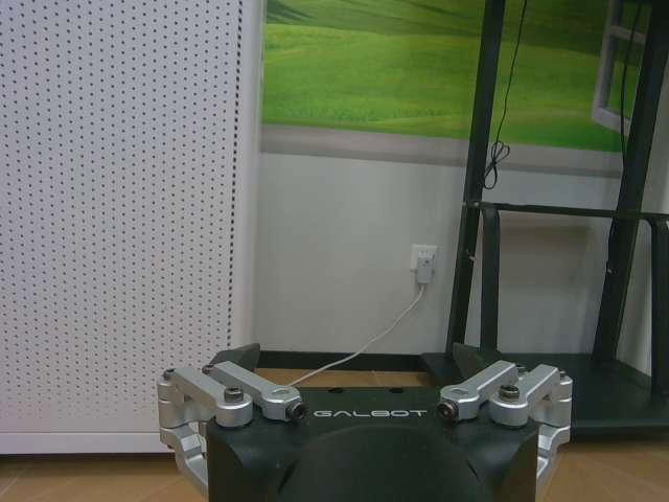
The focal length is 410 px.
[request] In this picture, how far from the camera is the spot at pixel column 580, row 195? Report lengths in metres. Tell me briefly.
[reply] 1.4 m.
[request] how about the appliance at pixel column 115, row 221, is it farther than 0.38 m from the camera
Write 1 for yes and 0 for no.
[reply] 1
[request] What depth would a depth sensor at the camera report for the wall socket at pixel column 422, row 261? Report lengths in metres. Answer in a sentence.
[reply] The camera is 1.3 m from the wall socket at pixel column 422, row 261.
